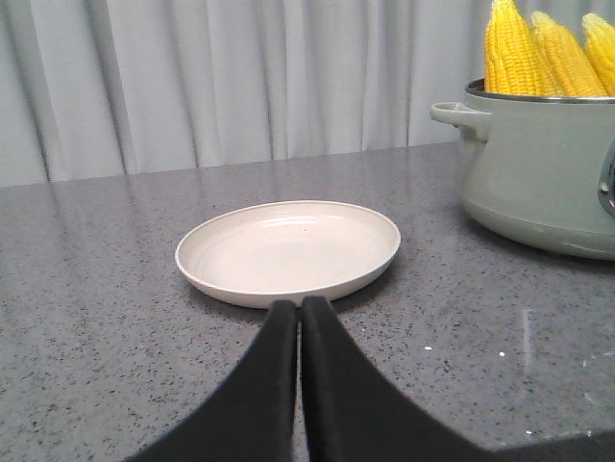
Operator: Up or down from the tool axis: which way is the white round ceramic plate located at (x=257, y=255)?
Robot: Down.
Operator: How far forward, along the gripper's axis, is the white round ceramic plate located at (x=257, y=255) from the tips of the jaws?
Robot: 11.7 inches.
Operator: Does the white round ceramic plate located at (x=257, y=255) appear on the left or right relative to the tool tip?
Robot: Left.
